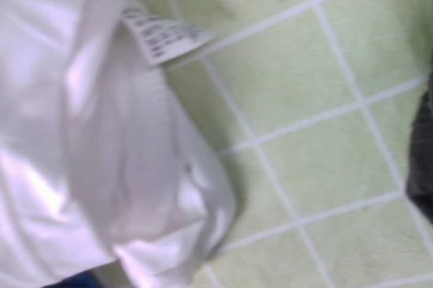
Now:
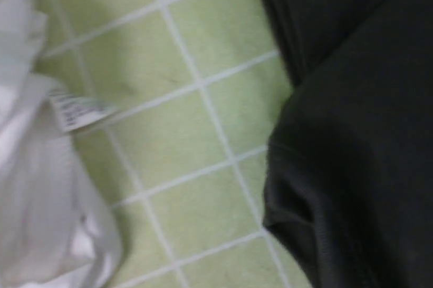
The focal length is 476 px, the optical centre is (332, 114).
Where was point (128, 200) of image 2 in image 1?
[238, 148]
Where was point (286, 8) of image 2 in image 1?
out of view
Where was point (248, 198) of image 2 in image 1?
[380, 148]
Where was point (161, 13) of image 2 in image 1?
out of view
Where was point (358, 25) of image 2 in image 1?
out of view
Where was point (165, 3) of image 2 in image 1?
out of view
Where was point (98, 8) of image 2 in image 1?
out of view
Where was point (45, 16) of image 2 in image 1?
out of view
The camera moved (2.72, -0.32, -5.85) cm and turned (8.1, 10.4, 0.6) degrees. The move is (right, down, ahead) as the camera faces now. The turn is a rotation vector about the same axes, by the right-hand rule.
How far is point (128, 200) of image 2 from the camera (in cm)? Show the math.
Same point in image 1: (238, 148)
Lens distortion: small
Corrected for the turn = (238, 148) rotated by (-8.1, -10.4, -0.6) degrees = (141, 222)
Parallax in y = 222 - 200 = 22 px
Pixels from centre = 222 - 114 = 108 px
Depth = (focal length · move down - pixels from centre · move ahead) / parallax = (476 · (-0.32) - 108 · (-5.85)) / 22 = (-152.32 - (-631.8)) / 22 = 479.48 / 22 = 21.8 cm
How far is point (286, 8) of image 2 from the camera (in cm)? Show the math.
Same point in image 1: out of view, so can't triangulate
Estimated depth ≈ 22.1 cm
